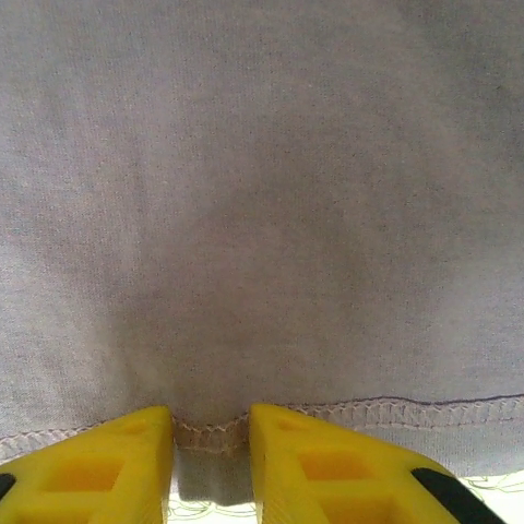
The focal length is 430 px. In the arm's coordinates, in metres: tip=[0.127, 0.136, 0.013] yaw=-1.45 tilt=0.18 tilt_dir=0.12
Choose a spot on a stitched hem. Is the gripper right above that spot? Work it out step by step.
Stitched hem: at (369, 414)
Spot straight below the gripper: (211, 410)
Error right in the picture ~ 0.037 m
Error up in the picture ~ -0.002 m
Picture right, in the arm's axes = (cos(yaw), sin(yaw)) = (cos(-1.45), sin(-1.45)) = (0.121, -0.993)
Picture up, in the arm's axes = (-sin(yaw), cos(yaw)) = (0.993, 0.121)
Move = error right * picture right + error up * picture up = 0.037 * (0.121, -0.993) + (-0.002) * (0.993, 0.121) = (0.002, -0.037) m
Target = tip + move = (0.127, 0.136) + (0.002, -0.037) = (0.129, 0.099) m
Distance to move = sqrt(0.002**2 + (-0.037)**2) = 0.037 m
Lined up (within 0.02 m)? 0.037 >= 0.02, so no
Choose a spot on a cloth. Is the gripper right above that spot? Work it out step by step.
Cloth: at (209, 207)
Spot straight below the gripper: (211, 410)
Error right in the picture ~ 0.000 m
Error up in the picture ~ 0.046 m
Picture right, in the arm's axes = (cos(yaw), sin(yaw)) = (cos(-1.45), sin(-1.45)) = (0.121, -0.993)
Picture up, in the arm's axes = (-sin(yaw), cos(yaw)) = (0.993, 0.121)
Move = error right * picture right + error up * picture up = 0.000 * (0.121, -0.993) + 0.046 * (0.993, 0.121) = (0.046, 0.006) m
Target = tip + move = (0.127, 0.136) + (0.046, 0.006) = (0.173, 0.142) m
Distance to move = sqrt(0.046**2 + 0.006**2) = 0.046 m
Lined up (within 0.02 m)? 0.046 >= 0.02, so no
